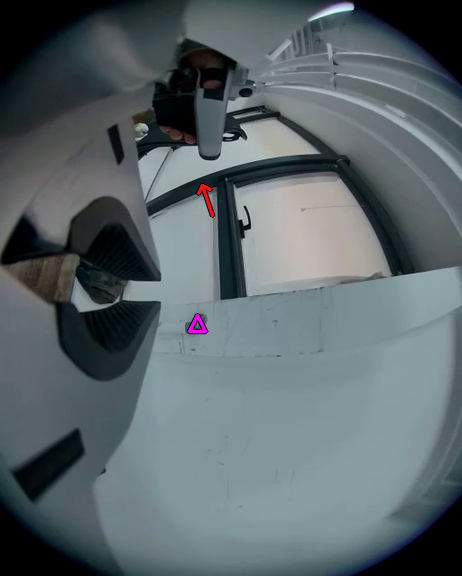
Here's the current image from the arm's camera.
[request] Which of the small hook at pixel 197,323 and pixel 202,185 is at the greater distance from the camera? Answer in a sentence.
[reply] Of the small hook at pixel 197,323 and pixel 202,185, the one sitting further away is pixel 202,185.
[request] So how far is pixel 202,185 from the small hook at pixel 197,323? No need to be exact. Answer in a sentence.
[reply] As the crow flies, pixel 202,185 to the small hook at pixel 197,323 is 100 centimetres.
